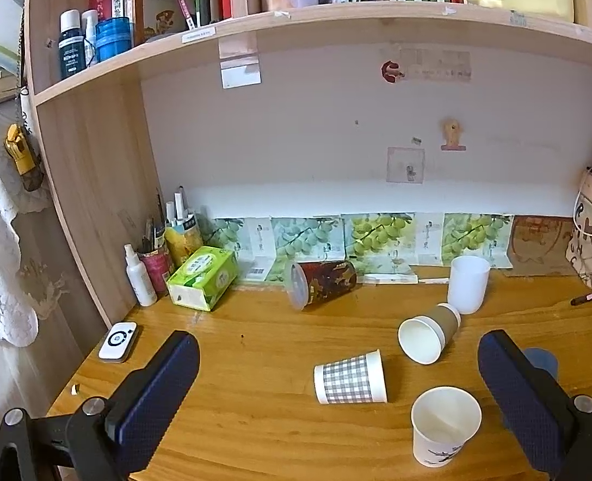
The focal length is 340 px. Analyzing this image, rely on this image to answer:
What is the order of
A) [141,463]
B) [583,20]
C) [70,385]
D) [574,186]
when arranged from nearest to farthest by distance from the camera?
[141,463] < [583,20] < [70,385] < [574,186]

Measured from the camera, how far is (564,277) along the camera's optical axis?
51.9 centimetres

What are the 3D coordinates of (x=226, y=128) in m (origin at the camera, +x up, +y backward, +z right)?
(0.224, -0.640, -0.145)

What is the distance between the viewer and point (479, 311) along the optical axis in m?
0.497

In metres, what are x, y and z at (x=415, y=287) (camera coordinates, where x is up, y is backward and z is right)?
(-0.087, -0.588, 0.221)

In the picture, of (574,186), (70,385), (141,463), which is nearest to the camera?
(141,463)

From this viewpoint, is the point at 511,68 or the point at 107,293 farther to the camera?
the point at 107,293

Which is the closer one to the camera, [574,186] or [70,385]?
[70,385]

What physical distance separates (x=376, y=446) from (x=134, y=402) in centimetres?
35.1

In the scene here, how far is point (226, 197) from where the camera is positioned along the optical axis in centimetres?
71.2

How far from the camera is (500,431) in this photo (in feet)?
0.988

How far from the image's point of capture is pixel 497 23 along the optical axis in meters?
0.218

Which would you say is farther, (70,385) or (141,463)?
(70,385)

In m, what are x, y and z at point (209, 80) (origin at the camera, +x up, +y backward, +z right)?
(0.315, -0.596, -0.180)

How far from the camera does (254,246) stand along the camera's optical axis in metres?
0.754

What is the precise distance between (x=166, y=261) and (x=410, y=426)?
541 mm

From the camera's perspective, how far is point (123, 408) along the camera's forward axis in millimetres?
70

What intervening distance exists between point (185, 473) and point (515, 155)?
2.440 ft

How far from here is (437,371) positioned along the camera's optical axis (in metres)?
0.412

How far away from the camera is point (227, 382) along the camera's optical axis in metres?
0.451

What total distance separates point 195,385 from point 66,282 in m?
0.350

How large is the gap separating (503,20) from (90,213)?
66.1 cm

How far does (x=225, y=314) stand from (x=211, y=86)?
44.0 cm
